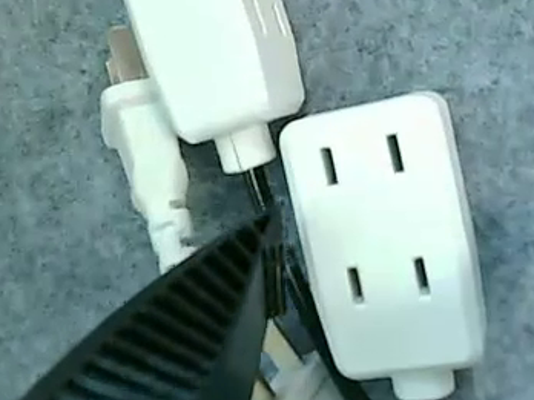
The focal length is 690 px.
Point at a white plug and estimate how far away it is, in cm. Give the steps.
Pixel: (372, 169)
Edges: (309, 271), (473, 236)
Size in the image = √((473 - 309)² + (271 - 236)²) = 168 px
Physical size ≈ 2.9 cm
Distance from the camera = focal length × physical size / size in the image = 690 × 2.9 / 168 = 11.9 cm
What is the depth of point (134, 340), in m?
0.094
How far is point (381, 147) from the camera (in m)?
0.119
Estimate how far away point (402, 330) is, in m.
0.121
